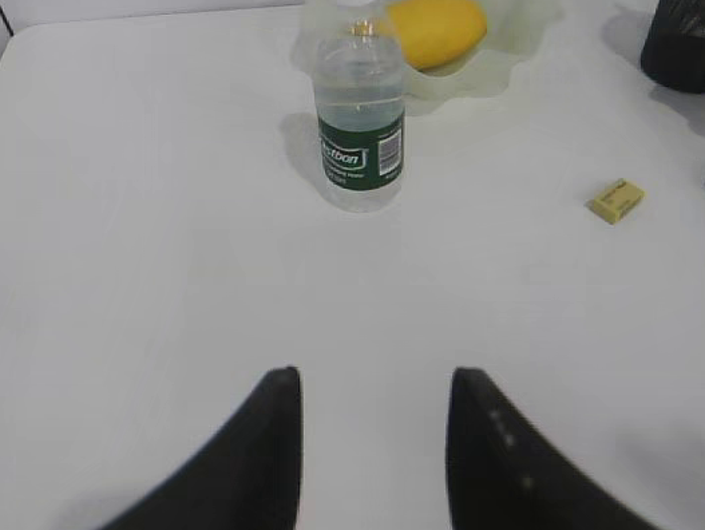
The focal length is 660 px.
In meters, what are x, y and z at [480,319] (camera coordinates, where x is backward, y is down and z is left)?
(-0.406, 0.033, -0.079)

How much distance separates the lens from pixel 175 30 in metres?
0.624

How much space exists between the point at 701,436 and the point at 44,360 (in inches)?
14.67

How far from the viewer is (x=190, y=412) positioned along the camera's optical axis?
1.225ft

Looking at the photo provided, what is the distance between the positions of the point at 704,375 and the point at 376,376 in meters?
0.186

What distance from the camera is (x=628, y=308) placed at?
0.408 meters

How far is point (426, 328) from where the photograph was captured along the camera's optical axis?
403mm

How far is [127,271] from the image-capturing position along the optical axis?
44.0 centimetres

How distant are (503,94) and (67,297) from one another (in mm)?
369

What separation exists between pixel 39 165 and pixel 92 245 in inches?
4.10

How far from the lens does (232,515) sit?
7.4 centimetres

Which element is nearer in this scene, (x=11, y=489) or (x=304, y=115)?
(x=11, y=489)

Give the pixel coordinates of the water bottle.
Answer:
(359, 91)

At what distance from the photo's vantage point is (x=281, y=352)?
1.299ft

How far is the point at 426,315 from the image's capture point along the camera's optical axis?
1.342 feet

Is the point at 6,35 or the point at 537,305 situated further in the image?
the point at 6,35

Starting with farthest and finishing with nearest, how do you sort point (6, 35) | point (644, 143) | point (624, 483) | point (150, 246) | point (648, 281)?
point (6, 35), point (644, 143), point (150, 246), point (648, 281), point (624, 483)

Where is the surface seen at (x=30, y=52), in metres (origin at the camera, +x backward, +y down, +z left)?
(-0.608, -0.196, 0.297)
